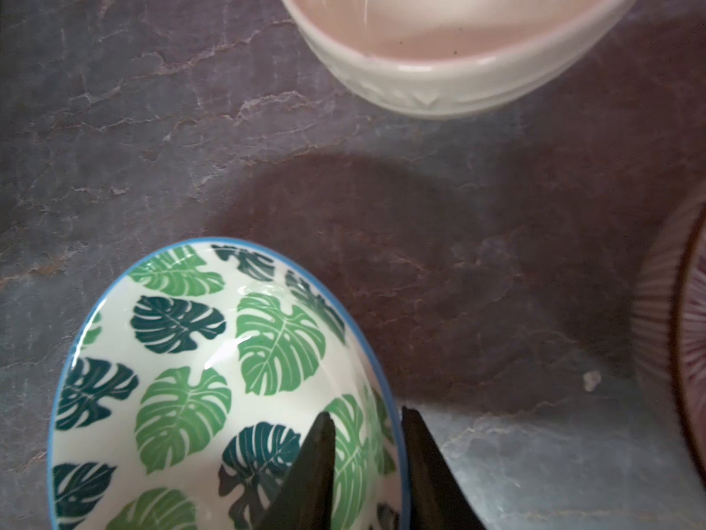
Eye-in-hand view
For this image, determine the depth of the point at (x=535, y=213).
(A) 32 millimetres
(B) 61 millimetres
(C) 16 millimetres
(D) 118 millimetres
(D) 118 millimetres
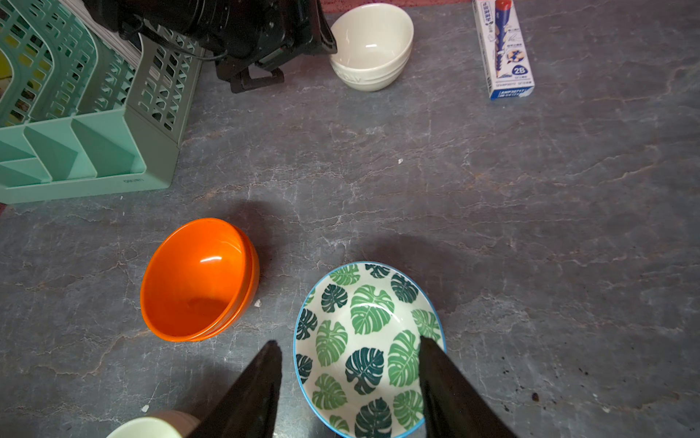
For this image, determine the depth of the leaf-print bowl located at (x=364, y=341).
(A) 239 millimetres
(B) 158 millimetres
(A) 239 millimetres
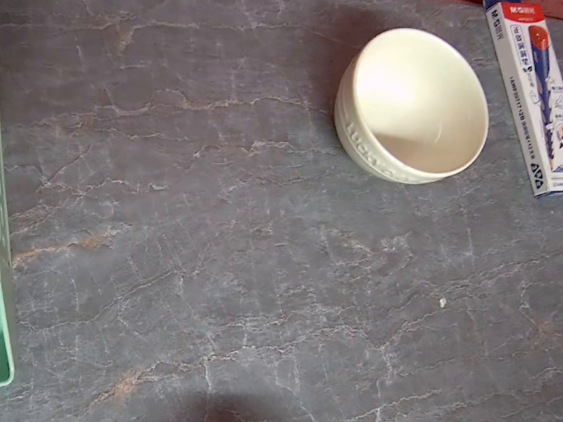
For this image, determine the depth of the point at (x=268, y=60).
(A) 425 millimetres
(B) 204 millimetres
(A) 425 millimetres
